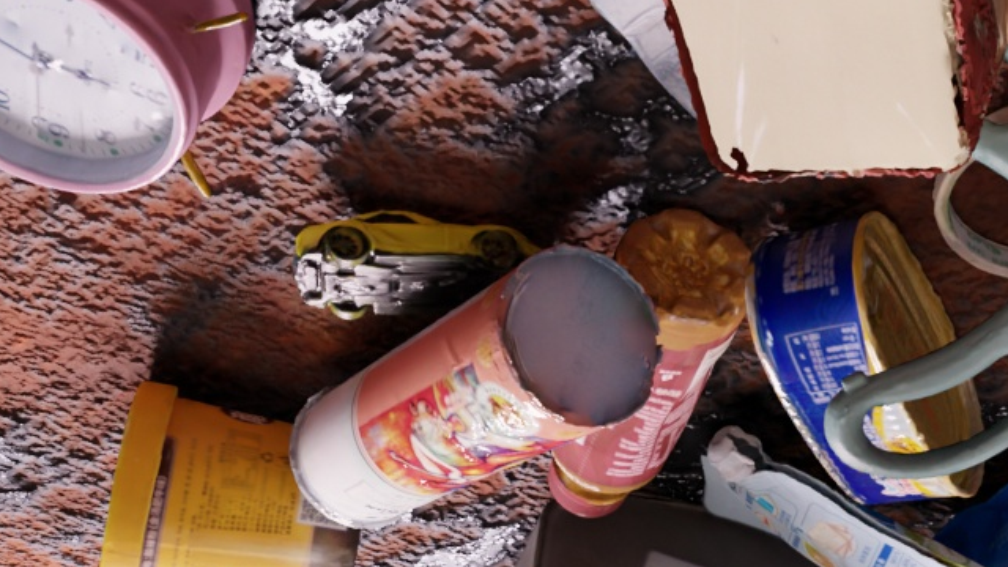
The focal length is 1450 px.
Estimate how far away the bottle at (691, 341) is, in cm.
62.6
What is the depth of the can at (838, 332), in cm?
58.6
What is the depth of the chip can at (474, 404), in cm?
60.3
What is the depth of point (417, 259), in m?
0.582
